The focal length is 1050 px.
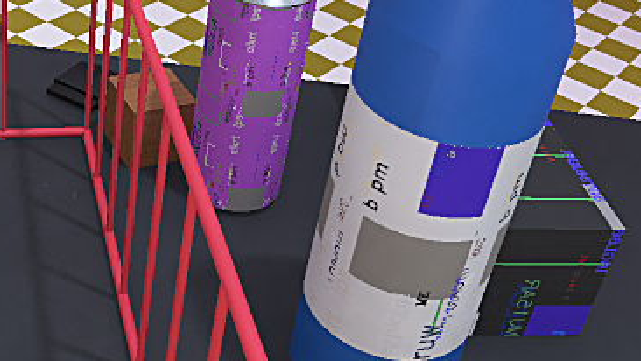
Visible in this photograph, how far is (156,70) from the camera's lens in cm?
39.9

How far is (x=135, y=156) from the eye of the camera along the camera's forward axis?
0.45 metres

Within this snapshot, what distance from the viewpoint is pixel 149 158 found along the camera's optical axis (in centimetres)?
59.3

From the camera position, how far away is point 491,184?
0.40m

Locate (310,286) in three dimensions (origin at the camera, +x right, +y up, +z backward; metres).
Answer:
(-0.005, -0.046, -0.464)

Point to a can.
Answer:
(251, 77)

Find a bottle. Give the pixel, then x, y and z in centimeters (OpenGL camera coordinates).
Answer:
[449,93], at (4.5, 3.1, -37.6)

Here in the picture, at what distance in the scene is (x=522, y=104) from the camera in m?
0.38

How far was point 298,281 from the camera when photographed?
0.54 meters

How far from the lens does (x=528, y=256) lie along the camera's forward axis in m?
0.51

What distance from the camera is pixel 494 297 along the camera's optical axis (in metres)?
0.52
